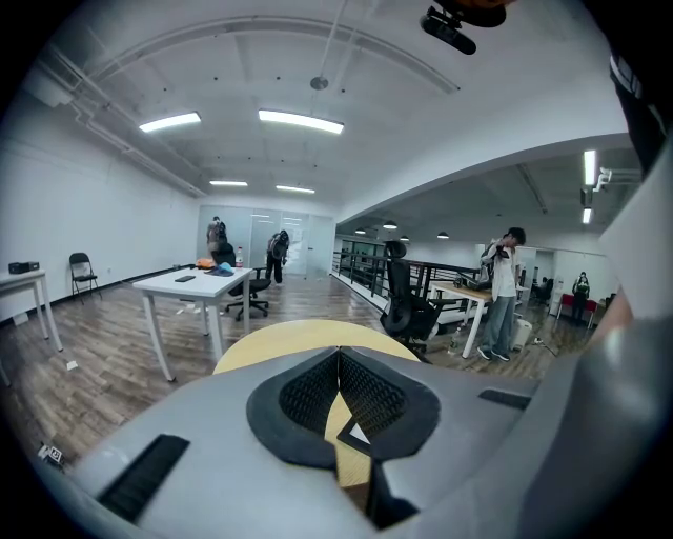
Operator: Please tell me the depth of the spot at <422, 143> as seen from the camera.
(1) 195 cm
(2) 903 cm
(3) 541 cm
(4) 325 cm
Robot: 1
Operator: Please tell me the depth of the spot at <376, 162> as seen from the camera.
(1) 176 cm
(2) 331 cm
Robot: 2
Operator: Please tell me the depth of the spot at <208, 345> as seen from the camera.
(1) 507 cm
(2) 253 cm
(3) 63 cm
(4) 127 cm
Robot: 4
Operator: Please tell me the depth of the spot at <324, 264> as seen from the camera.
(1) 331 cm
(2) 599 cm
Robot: 2
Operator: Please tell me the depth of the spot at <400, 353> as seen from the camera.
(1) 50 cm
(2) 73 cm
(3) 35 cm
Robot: 1
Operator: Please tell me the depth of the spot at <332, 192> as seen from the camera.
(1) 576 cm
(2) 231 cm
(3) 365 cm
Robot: 1
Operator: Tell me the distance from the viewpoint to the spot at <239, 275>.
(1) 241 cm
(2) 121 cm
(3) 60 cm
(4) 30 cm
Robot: 2
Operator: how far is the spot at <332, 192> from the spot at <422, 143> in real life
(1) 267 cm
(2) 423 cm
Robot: 2
